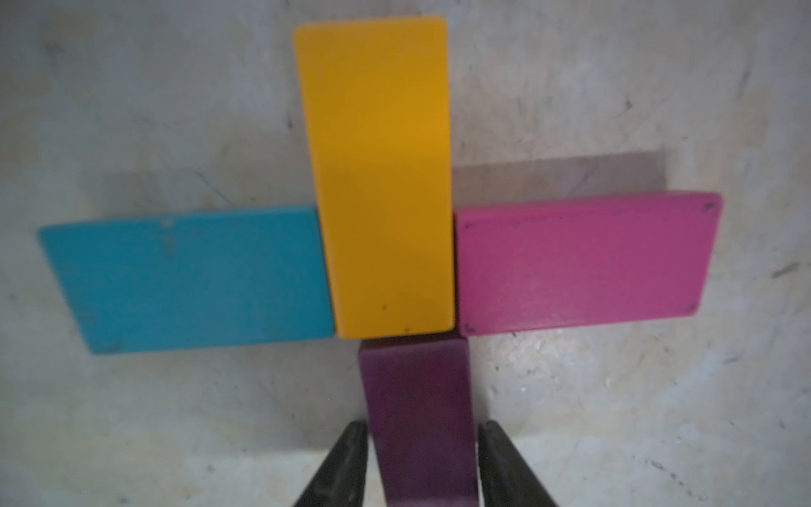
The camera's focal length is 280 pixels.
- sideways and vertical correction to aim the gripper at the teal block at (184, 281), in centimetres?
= left 5.0, up 5.7
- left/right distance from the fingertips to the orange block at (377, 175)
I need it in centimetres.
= left 0.7
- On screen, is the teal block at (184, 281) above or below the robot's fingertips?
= above
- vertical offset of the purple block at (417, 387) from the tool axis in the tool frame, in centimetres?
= up 3.0
